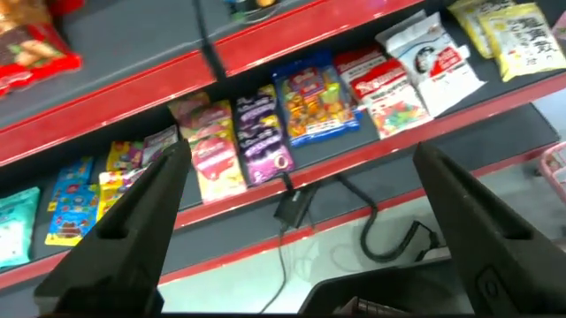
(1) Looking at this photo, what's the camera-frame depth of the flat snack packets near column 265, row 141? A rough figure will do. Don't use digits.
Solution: Seventy-one centimetres
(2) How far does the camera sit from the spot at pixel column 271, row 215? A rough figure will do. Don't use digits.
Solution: One hundred six centimetres
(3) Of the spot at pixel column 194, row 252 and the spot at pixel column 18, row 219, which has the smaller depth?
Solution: The spot at pixel column 18, row 219
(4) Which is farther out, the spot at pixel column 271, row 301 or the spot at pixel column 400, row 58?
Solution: The spot at pixel column 271, row 301
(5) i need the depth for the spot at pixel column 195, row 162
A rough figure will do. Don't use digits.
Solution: Seventy-two centimetres
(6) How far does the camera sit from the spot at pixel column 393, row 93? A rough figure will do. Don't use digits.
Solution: Sixty-six centimetres
